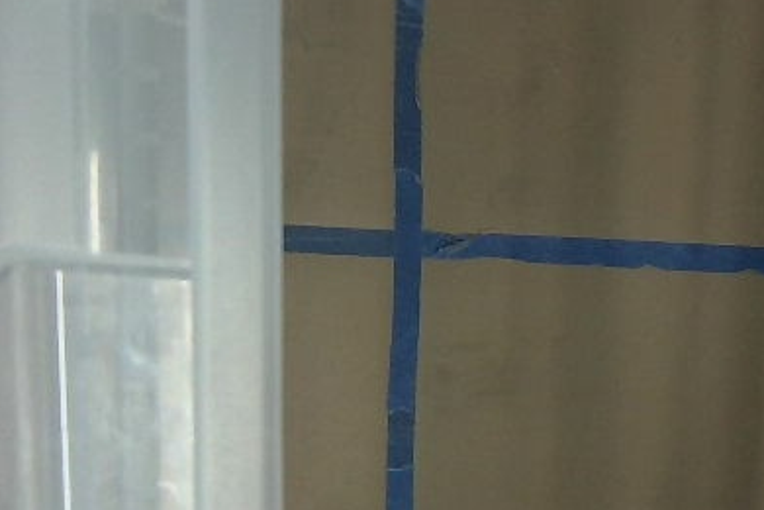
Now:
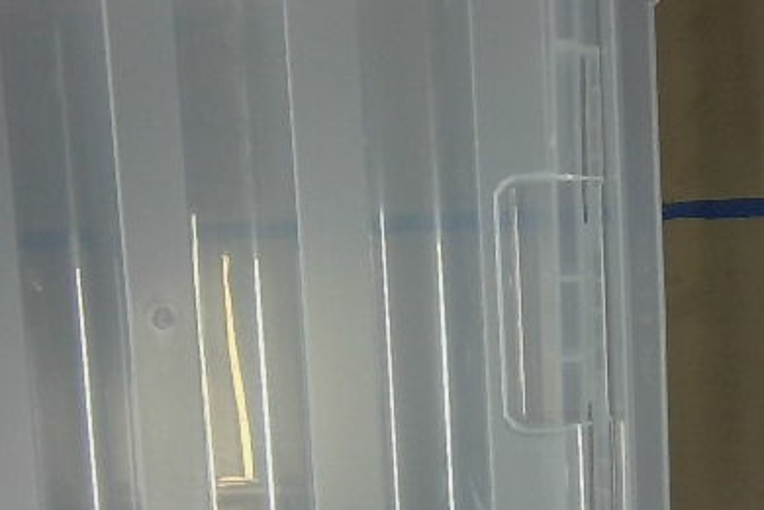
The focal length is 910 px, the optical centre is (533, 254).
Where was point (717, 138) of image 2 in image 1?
[555, 145]
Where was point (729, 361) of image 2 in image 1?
[548, 468]
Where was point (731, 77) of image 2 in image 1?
[582, 56]
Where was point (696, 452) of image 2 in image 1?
out of view
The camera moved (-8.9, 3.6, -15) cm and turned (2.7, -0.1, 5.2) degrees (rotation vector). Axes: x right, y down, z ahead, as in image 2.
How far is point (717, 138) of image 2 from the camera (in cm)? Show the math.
Same point in image 1: (555, 145)
Lens distortion: small
With the camera's turn undone = (555, 145) rotated by (-2.7, 0.1, -5.2) degrees = (548, 187)
Shift in x = 548 - 717 = -169 px
Pixels from centre = 548 - 533 = 15 px
Depth = (focal length * move right - pixels from centre * move ahead) / shift = (910 * (-8.9) - 15 * (-15)) / (-169) = (-8099 - (-225)) / (-169) = -7874 / (-169) = 46.6 cm
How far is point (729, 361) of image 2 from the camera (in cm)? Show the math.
Same point in image 1: (548, 468)
Lens distortion: small
With the camera's turn undone = (548, 468) rotated by (-2.7, 0.1, -5.2) degrees = (571, 511)
Shift in x = 571 - 729 = -158 px
Pixels from centre = 571 - 533 = 38 px
Depth = (focal length * move right - pixels from centre * move ahead) / shift = (910 * (-8.9) - 38 * (-15)) / (-158) = (-8099 - (-570)) / (-158) = -7529 / (-158) = 47.7 cm
